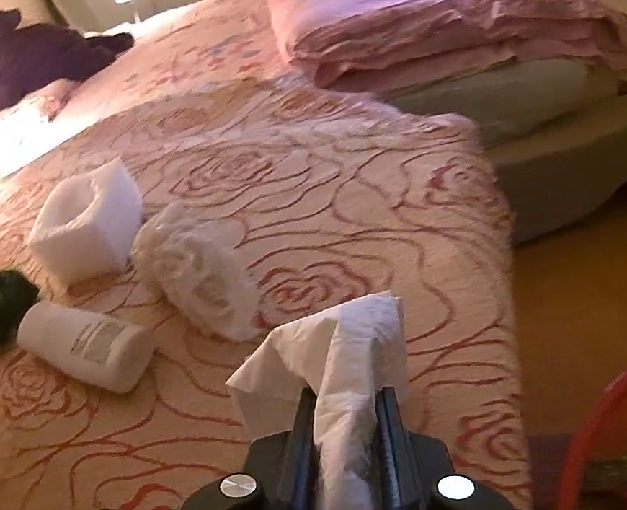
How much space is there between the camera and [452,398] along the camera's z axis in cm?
17.4

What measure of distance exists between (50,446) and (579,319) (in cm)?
96.8

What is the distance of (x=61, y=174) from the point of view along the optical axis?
423mm

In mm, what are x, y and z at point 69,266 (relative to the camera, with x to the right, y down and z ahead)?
(-164, 4, 266)

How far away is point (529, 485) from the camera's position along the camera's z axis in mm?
142

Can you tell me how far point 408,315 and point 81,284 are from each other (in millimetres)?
218

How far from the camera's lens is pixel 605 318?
819 millimetres

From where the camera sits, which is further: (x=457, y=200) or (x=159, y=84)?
(x=159, y=84)

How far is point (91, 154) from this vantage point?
47.6cm

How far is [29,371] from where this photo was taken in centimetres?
23.3

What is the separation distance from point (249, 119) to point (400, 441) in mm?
414

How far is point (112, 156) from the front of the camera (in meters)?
0.432

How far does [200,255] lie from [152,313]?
0.064 m

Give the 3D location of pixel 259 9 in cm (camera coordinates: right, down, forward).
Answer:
(-21.6, -93.2, 149.0)

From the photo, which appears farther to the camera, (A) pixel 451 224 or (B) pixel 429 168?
(B) pixel 429 168

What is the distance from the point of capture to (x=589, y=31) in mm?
805

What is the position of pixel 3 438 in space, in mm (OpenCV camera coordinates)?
(-188, 102, 200)

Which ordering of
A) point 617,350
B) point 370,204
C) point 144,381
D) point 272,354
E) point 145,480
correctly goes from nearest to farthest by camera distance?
point 272,354 < point 145,480 < point 144,381 < point 370,204 < point 617,350

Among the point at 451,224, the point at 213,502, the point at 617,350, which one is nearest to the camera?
the point at 213,502

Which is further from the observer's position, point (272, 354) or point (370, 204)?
point (370, 204)

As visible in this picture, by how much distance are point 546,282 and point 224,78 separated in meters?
0.873

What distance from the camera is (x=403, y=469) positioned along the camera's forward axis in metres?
0.078

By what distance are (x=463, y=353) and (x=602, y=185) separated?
1.019 m
